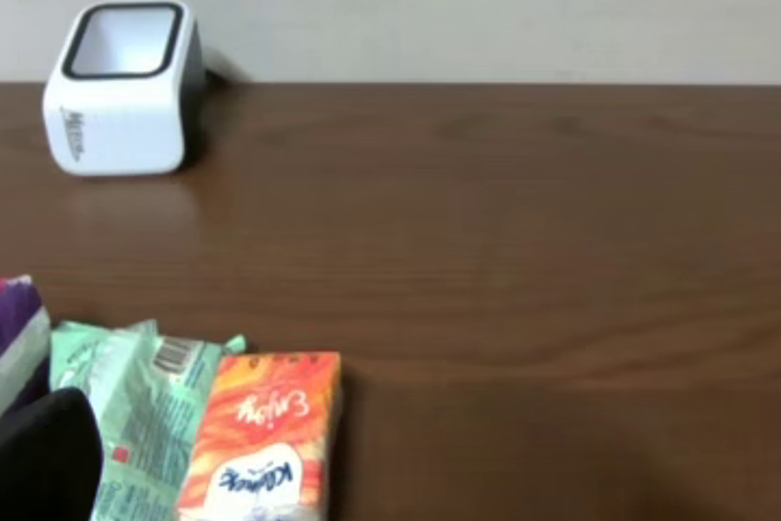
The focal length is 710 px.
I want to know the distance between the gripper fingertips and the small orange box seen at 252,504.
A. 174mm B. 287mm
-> A
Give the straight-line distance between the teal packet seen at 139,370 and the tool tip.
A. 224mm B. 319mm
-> A
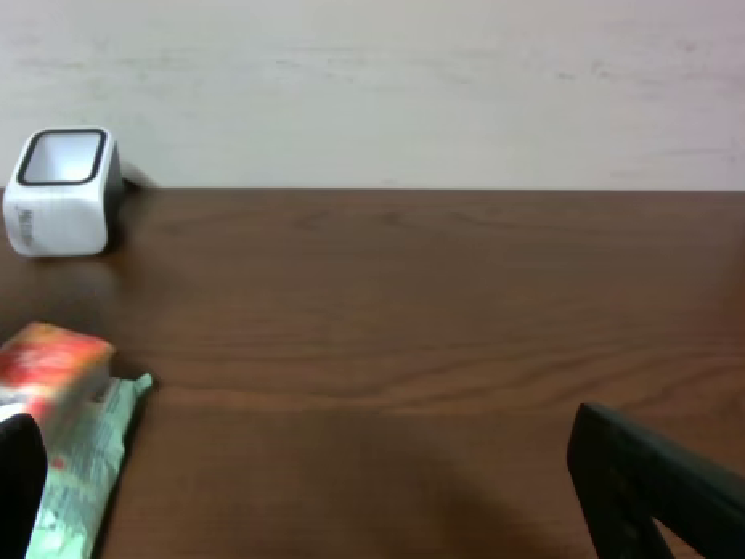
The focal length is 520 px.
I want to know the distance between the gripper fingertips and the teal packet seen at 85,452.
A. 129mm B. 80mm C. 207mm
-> C
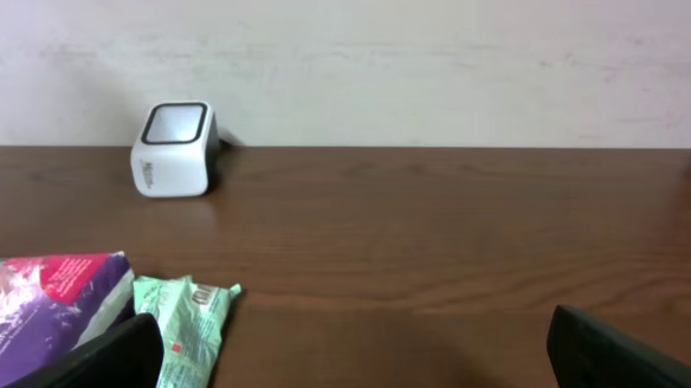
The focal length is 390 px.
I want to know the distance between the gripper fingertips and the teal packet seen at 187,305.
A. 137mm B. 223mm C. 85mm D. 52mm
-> B
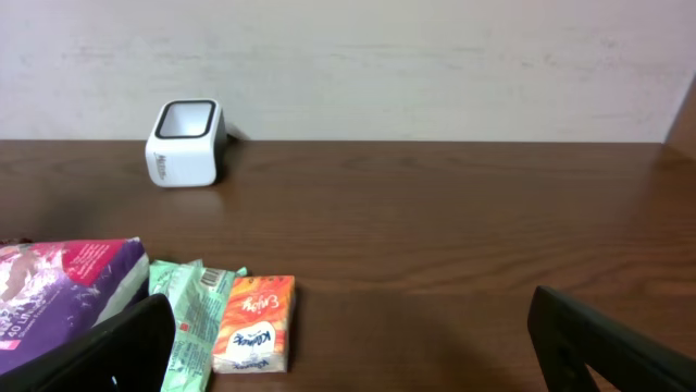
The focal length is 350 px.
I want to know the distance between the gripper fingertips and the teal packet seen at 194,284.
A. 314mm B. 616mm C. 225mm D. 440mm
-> C
